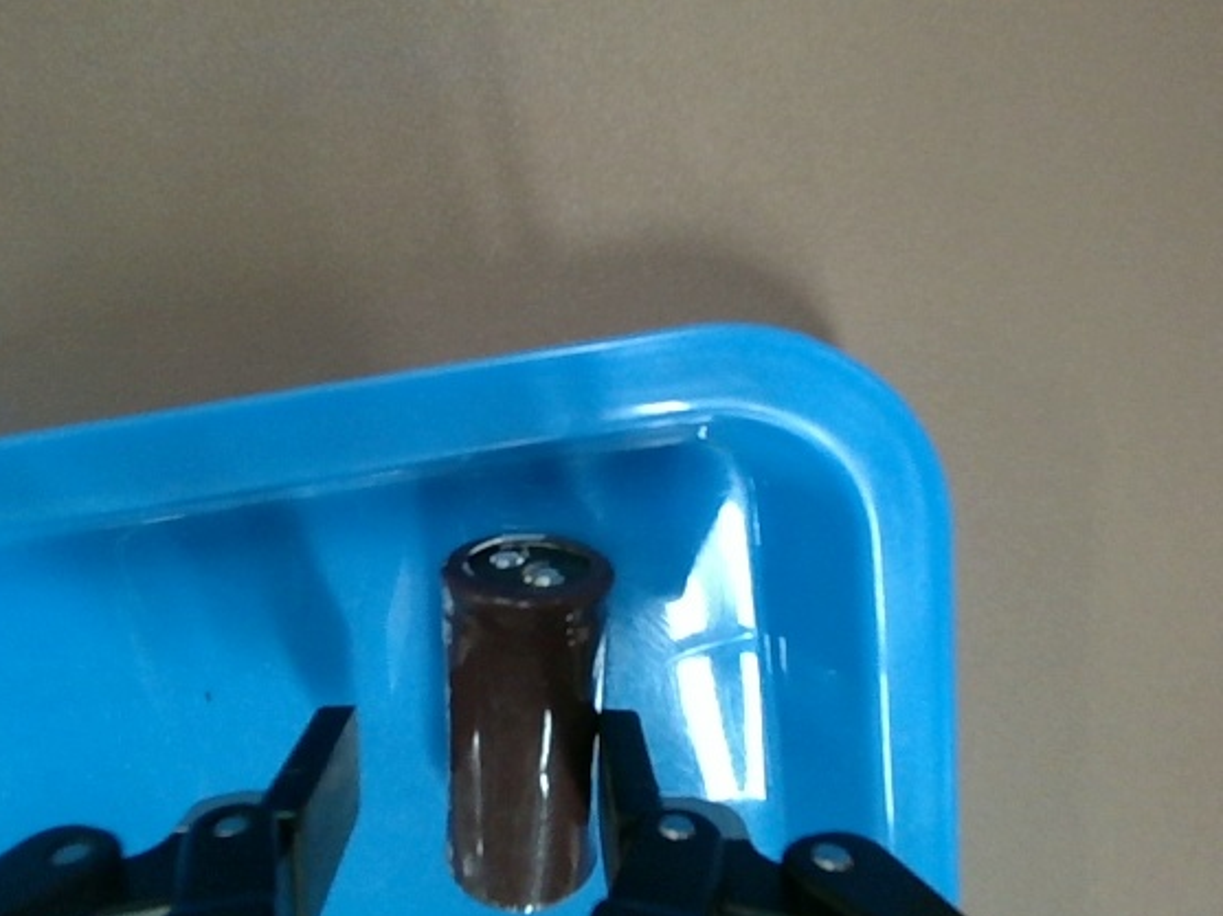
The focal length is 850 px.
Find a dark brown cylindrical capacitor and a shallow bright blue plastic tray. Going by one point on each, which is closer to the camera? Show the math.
Dark brown cylindrical capacitor: pixel (523, 607), depth ≈ 13.0 cm
Shallow bright blue plastic tray: pixel (88, 624), depth ≈ 16.7 cm
Comparison: 13.0 < 16.7
Closer: dark brown cylindrical capacitor
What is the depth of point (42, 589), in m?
0.165
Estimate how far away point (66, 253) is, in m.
0.150
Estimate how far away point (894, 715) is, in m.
0.139
